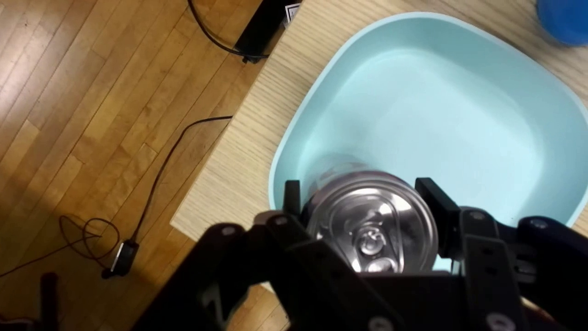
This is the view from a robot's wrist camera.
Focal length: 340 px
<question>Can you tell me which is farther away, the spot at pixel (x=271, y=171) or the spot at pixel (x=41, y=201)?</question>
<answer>The spot at pixel (x=41, y=201)</answer>
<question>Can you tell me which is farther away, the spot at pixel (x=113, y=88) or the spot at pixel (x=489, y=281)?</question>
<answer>The spot at pixel (x=113, y=88)</answer>
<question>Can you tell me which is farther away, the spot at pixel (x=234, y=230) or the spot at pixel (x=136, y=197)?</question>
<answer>The spot at pixel (x=136, y=197)</answer>
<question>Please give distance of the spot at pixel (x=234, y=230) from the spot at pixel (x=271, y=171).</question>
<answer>4.6 inches</answer>
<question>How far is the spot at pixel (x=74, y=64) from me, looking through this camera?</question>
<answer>40.5 inches</answer>
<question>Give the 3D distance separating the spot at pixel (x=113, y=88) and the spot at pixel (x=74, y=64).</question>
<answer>5.8 inches</answer>
